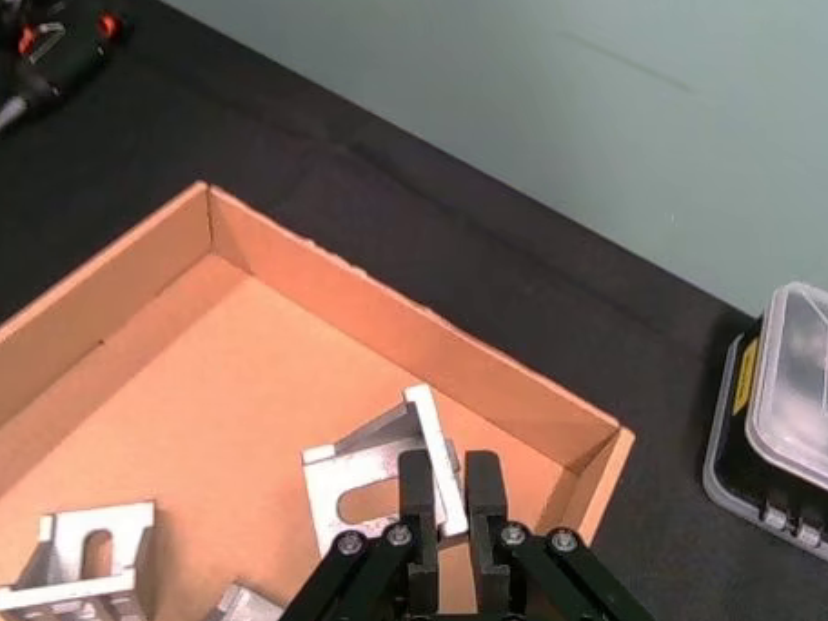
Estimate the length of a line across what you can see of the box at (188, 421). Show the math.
True size ≈ 13.2 cm
Edges: (135, 230), (232, 578)
Size in pixels = √((232 − 135)² + (578 − 230)²) = 361 px
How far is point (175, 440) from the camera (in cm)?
26.5
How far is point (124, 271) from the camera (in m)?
0.281
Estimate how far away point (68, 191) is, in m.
0.343
